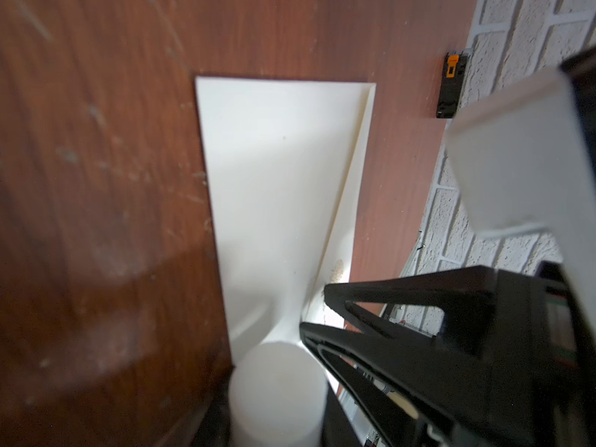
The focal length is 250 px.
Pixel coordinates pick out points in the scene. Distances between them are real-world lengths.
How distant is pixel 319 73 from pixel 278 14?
0.090ft

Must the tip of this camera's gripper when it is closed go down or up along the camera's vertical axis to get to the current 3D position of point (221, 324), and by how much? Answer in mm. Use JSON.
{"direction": "up", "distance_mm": 24}

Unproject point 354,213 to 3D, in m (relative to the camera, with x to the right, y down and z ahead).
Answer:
(0.034, -0.005, 0.163)

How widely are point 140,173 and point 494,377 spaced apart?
4.42 inches

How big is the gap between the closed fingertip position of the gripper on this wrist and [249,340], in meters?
0.016

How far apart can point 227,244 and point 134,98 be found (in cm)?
4.0

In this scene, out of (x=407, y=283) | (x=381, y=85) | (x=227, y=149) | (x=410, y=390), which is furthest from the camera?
(x=381, y=85)

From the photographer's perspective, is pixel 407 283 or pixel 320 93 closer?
pixel 320 93

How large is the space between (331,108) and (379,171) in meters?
0.100

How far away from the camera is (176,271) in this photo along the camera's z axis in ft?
0.196

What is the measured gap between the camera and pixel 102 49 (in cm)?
3.9

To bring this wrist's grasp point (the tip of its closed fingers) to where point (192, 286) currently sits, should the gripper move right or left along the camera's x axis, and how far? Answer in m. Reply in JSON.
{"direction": "left", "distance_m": 0.019}

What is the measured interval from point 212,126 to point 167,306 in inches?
1.68

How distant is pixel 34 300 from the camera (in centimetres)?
3.7

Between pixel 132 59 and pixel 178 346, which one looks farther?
pixel 178 346

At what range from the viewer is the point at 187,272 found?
2.47 inches

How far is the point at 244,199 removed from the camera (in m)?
0.074

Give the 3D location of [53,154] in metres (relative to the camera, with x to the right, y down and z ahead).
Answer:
(-0.038, -0.010, 0.036)

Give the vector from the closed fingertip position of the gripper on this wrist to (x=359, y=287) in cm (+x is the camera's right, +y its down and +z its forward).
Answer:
(4.2, -2.2, 4.6)

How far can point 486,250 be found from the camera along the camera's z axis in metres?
0.585

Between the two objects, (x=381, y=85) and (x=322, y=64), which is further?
(x=381, y=85)

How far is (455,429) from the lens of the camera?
3.06 inches

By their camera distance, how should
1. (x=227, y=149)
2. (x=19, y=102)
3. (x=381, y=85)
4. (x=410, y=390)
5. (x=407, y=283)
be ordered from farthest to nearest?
1. (x=381, y=85)
2. (x=407, y=283)
3. (x=410, y=390)
4. (x=227, y=149)
5. (x=19, y=102)

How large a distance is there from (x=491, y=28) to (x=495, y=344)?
0.577 m

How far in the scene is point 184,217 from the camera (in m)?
0.058

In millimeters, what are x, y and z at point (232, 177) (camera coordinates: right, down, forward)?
(-18, -12, 68)

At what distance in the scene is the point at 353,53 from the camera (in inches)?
4.52
